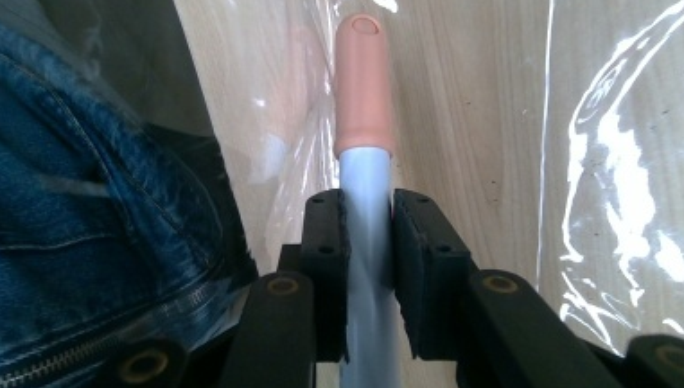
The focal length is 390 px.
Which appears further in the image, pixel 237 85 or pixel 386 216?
pixel 237 85

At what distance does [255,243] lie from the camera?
19.8cm

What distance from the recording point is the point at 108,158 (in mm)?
240

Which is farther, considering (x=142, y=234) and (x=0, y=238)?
(x=142, y=234)

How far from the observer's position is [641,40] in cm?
15.5

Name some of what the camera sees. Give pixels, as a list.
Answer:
- peach-pink cap [363, 87]

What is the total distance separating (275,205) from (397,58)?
0.089 m

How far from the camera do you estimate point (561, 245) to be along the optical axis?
177 millimetres

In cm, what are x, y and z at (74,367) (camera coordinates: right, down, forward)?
(-11.9, 7.7, 17.0)

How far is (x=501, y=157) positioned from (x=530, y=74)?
36mm

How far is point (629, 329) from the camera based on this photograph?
0.594 feet

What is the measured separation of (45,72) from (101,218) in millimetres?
108

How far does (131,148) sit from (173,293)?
97 mm

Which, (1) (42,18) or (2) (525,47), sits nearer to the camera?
(2) (525,47)

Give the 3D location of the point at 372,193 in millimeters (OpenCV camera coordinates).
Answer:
(8, 0, 103)

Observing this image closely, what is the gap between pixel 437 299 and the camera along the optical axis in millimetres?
73

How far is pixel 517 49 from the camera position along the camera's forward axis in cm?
16.1

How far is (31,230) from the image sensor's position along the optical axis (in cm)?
18.0
